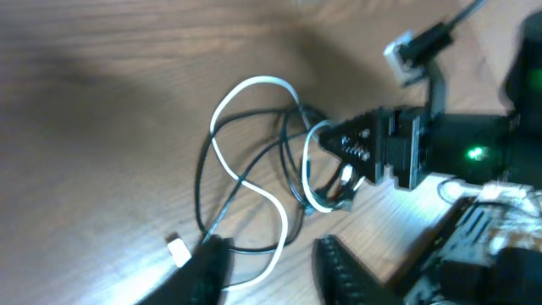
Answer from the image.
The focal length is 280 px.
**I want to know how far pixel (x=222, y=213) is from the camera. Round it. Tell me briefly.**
Depth: 0.29m.

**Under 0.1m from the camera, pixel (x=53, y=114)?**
no

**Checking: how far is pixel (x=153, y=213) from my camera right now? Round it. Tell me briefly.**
Looks like 0.26m.

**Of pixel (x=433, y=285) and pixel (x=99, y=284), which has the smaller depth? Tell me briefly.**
pixel (x=99, y=284)

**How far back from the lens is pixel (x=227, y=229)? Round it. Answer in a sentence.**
I'd estimate 0.29m.

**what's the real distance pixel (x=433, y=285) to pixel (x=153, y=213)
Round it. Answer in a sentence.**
I get 0.39m.

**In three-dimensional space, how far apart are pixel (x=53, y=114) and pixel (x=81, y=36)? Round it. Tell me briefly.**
About 0.08m.

